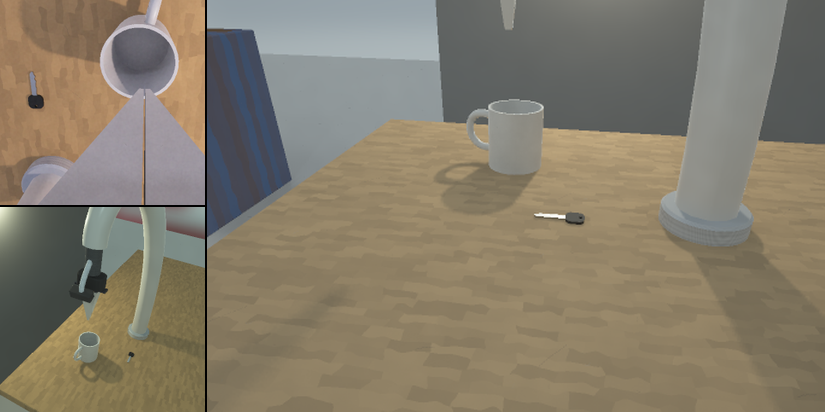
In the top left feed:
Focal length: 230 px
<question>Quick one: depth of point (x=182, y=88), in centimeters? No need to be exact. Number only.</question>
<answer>30</answer>
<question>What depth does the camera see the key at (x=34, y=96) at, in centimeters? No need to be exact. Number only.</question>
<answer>34</answer>
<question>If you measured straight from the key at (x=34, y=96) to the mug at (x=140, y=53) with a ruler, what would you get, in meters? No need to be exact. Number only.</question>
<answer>0.16</answer>
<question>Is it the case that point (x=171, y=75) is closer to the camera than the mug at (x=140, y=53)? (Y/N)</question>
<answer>Y</answer>
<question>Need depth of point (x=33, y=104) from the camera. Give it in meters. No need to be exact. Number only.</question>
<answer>0.34</answer>
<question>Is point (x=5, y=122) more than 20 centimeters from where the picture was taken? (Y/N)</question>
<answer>Y</answer>
